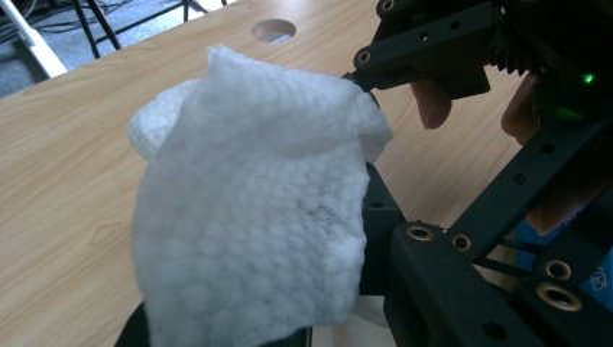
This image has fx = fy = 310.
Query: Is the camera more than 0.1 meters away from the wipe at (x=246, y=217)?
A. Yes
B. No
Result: B
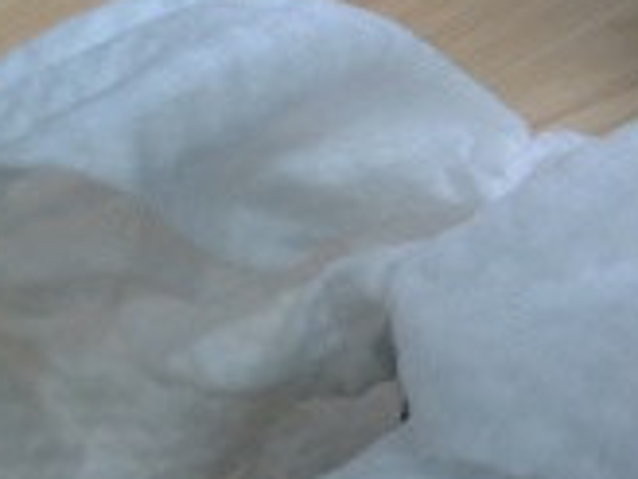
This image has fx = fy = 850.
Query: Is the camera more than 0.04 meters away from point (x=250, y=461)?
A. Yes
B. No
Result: A
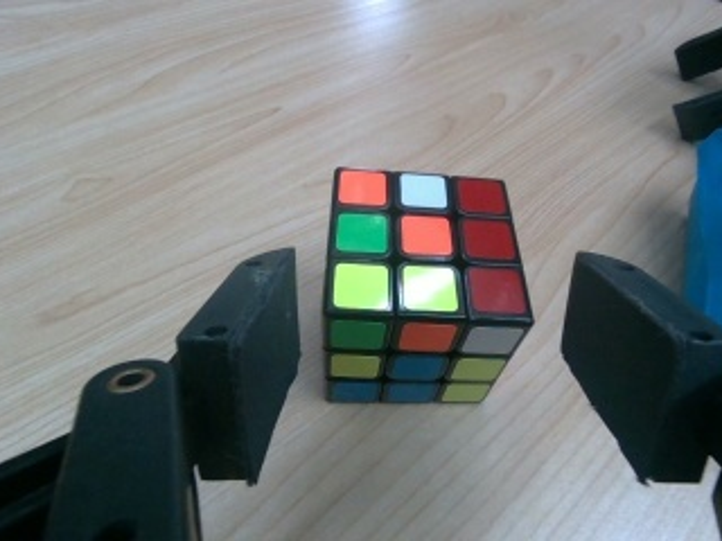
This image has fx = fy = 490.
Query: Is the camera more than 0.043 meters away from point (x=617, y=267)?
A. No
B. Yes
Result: B
